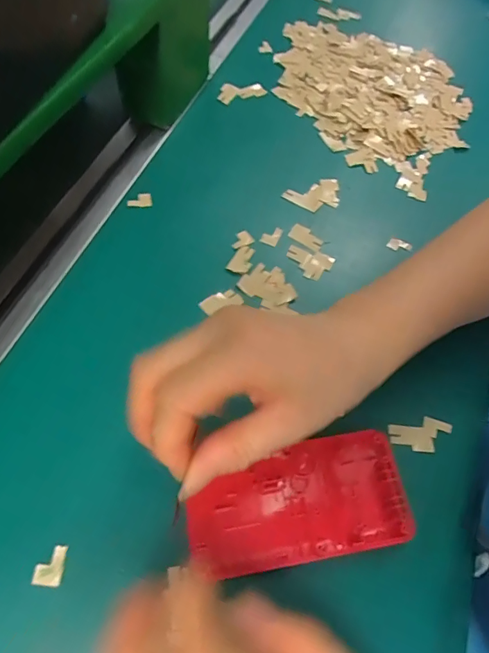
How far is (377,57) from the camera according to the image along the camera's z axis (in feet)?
1.567

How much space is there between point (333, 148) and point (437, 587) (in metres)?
0.359

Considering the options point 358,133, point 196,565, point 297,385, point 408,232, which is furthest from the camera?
point 358,133

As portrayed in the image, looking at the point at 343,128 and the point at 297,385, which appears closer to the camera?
the point at 297,385

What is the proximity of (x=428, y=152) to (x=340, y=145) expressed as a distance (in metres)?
0.084

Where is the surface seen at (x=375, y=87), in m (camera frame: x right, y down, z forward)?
(0.132, -0.241, 0.451)

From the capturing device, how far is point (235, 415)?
0.643 feet

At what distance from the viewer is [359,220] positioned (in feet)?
1.213

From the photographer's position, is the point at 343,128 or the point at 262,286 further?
the point at 343,128

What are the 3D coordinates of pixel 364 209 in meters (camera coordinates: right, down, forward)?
(0.101, -0.099, 0.376)

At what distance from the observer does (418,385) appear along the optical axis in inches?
11.38

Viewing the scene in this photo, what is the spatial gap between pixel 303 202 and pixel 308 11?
306 mm

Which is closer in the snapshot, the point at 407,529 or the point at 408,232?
the point at 407,529

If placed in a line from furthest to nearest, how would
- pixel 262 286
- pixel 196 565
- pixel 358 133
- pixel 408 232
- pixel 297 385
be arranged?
1. pixel 358 133
2. pixel 408 232
3. pixel 262 286
4. pixel 196 565
5. pixel 297 385

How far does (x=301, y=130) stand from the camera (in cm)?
41.9

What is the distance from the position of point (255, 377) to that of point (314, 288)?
0.529ft

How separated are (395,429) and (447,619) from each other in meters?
0.123

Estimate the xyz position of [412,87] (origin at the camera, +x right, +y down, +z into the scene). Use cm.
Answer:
(17.3, -24.7, 45.9)

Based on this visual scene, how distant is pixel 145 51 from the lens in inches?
13.47

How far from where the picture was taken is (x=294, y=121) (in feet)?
1.385

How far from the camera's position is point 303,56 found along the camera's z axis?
1.538 ft

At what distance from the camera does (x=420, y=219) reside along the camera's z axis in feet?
1.230

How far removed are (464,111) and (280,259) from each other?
280 millimetres
